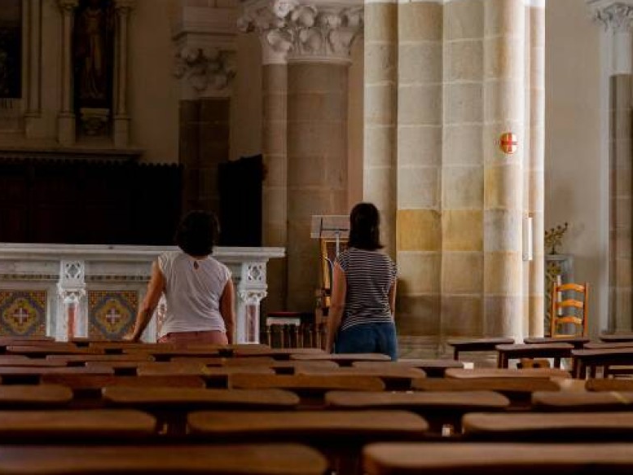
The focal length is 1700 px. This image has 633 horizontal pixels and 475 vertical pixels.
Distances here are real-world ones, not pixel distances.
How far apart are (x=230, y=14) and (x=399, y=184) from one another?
30.1 ft

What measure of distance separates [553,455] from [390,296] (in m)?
5.20

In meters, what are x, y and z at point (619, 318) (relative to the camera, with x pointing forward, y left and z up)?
(20.69, -3.69, -0.99)

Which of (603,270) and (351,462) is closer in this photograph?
(351,462)

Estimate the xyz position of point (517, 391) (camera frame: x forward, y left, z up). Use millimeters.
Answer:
(4639, -549, -420)

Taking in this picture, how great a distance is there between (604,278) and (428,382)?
16.8 metres

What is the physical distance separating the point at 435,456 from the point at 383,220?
10.2 m

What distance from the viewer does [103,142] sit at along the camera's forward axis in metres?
21.9

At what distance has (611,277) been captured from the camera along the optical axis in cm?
2091

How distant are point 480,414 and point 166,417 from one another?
2.85ft

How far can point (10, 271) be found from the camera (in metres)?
12.4

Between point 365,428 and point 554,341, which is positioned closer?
point 365,428

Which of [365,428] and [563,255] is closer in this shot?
[365,428]

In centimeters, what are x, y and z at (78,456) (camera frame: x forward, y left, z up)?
(272, 38, -35)

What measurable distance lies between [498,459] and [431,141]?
952 cm

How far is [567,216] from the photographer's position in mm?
21638

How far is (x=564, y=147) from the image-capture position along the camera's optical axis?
21.6 m

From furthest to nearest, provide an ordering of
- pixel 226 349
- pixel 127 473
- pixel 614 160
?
pixel 614 160 > pixel 226 349 > pixel 127 473

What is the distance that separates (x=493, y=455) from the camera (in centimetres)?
279

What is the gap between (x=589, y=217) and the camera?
70.4ft

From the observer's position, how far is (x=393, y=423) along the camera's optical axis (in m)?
3.43

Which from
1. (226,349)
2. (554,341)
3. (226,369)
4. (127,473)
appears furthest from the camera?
(554,341)

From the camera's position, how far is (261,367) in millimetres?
5574
